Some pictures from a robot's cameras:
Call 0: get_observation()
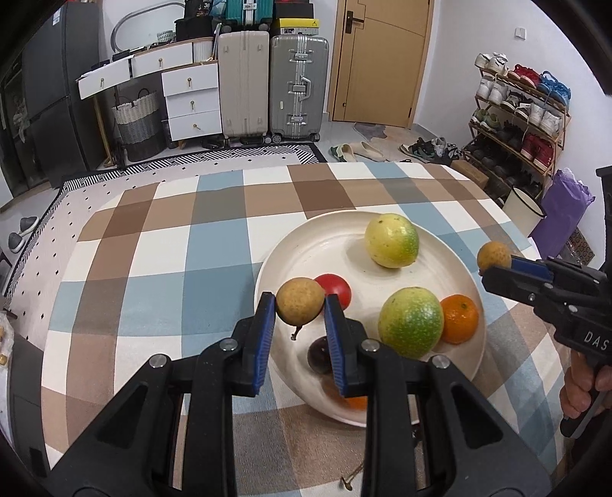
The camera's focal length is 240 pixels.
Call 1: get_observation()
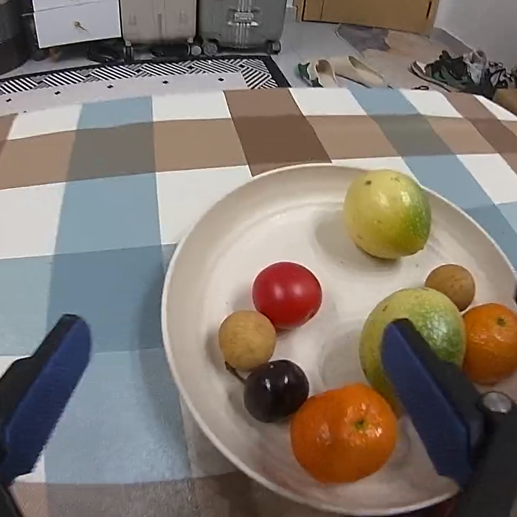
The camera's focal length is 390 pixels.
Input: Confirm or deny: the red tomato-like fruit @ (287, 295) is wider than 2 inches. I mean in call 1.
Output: No.
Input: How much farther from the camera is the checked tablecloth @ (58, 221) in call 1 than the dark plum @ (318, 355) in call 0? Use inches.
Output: 3.8
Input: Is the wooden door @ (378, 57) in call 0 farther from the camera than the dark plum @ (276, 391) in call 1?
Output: Yes.
